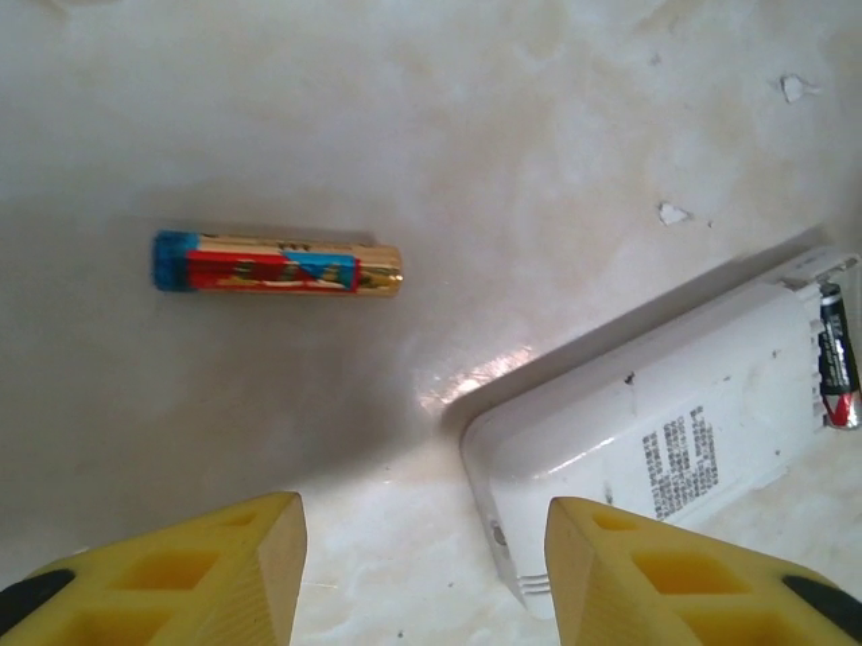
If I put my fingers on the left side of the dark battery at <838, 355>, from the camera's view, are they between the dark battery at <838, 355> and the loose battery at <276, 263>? yes
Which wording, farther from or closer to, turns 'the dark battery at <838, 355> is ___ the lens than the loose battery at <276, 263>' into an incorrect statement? closer to
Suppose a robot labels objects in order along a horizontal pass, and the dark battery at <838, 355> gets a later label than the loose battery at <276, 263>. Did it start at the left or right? left
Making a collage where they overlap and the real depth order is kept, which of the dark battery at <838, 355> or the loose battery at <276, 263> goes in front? the loose battery
